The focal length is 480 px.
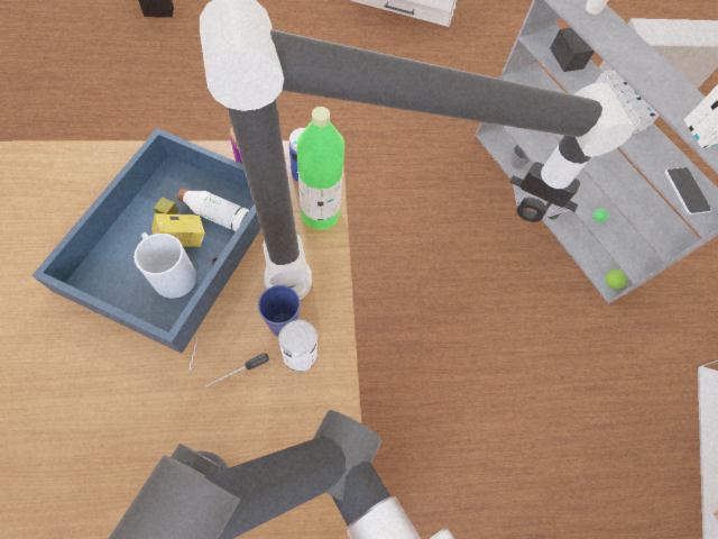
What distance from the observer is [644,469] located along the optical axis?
1.533m

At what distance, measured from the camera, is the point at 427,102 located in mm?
567

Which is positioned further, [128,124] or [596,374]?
[128,124]

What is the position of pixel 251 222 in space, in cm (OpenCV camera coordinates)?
(-22.1, -9.6, 98.5)

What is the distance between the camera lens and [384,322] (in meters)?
1.678

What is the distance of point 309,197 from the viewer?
3.141 feet

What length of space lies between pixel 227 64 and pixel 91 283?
2.313 feet

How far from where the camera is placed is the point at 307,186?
0.928 meters

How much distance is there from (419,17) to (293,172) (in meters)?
1.697

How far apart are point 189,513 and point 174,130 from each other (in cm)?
188.3

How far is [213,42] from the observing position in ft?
1.461

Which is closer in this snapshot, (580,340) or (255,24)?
(255,24)

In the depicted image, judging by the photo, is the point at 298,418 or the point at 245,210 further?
the point at 245,210

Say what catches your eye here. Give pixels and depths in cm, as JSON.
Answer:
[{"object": "cup", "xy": [278, 307], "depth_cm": 94.3}, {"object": "mug", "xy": [160, 259], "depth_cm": 97.2}, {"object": "bottle", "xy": [320, 171], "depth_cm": 87.3}]

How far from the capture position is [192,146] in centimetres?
104.1

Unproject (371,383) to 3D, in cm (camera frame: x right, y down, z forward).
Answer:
(4.3, 37.8, 158.4)

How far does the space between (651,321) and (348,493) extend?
5.410 feet

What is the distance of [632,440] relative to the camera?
5.149 ft
